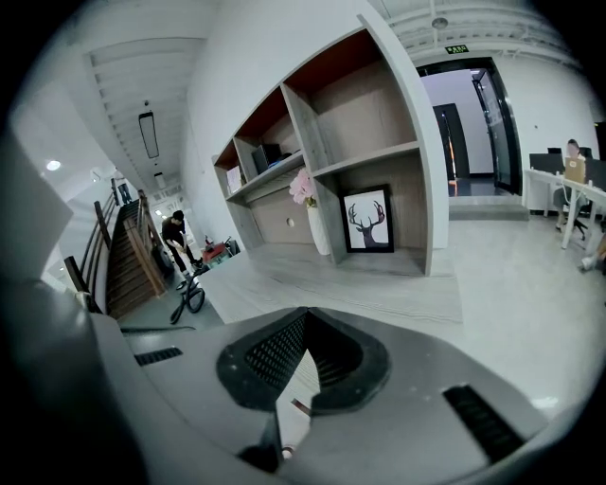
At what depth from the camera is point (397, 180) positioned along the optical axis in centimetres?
33.8

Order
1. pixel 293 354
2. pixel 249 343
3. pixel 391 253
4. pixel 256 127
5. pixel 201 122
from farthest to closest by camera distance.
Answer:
pixel 201 122 → pixel 256 127 → pixel 391 253 → pixel 293 354 → pixel 249 343

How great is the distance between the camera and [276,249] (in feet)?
2.393

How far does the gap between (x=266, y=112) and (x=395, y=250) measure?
2.041ft

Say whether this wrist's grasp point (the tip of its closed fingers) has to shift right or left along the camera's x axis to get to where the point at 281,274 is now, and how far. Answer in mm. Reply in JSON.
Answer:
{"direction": "left", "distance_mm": 82}

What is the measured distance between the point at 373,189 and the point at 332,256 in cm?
22.9

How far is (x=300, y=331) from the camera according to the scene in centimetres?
9.1

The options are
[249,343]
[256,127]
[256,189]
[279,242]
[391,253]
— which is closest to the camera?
[249,343]

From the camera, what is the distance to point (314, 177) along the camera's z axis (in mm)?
352

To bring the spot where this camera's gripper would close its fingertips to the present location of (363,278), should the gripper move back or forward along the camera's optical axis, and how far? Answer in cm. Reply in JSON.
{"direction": "forward", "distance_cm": 23.0}

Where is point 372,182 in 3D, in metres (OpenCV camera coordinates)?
(0.190, -0.164, 0.383)

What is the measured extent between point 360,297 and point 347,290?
3.9 centimetres

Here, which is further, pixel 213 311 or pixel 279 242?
pixel 213 311

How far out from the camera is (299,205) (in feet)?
1.989

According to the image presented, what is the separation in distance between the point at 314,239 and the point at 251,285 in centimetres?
27.7

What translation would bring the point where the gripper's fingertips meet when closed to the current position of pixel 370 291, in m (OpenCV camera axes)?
(0.147, 0.065, 0.186)

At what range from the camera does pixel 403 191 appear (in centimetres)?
33.9

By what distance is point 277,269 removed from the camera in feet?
1.700

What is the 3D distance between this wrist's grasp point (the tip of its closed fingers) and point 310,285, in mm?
281

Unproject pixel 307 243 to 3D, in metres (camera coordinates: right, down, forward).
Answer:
(-0.002, 0.027, 0.670)

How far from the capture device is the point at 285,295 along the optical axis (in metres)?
0.367

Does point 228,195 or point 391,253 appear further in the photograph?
point 228,195

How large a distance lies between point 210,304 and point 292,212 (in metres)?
1.239

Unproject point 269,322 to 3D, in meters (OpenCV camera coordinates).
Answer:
(-0.025, 0.054, 0.082)

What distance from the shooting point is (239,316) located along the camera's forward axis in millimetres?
326

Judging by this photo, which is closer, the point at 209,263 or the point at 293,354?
the point at 293,354

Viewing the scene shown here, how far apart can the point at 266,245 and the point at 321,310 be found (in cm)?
78.0
